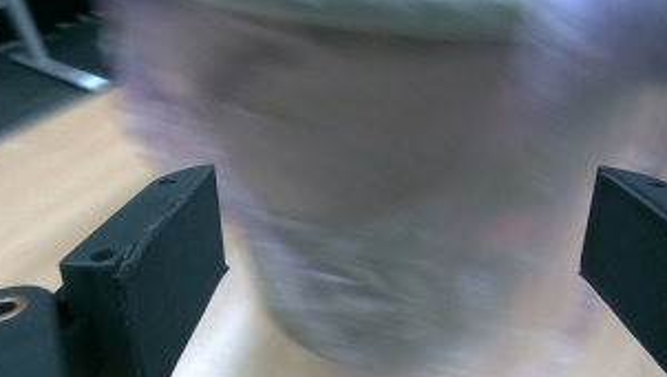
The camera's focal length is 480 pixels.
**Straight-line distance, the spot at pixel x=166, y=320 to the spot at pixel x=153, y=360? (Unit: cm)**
0.7 centimeters

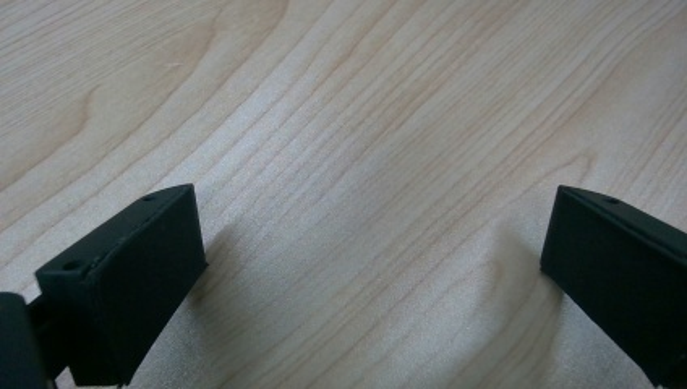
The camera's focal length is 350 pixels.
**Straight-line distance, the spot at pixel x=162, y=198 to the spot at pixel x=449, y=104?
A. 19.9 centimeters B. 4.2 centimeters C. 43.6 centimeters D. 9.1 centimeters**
D

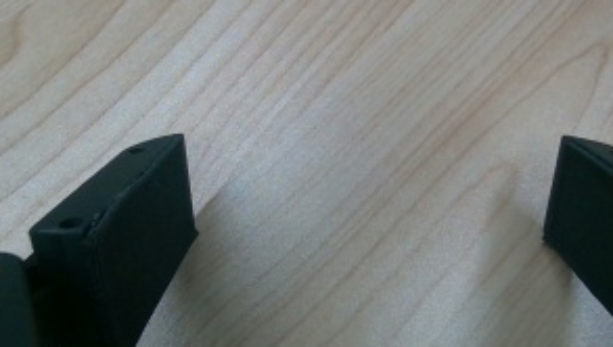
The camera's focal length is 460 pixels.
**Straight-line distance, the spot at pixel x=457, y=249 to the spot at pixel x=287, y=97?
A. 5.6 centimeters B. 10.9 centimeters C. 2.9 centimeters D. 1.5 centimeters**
A

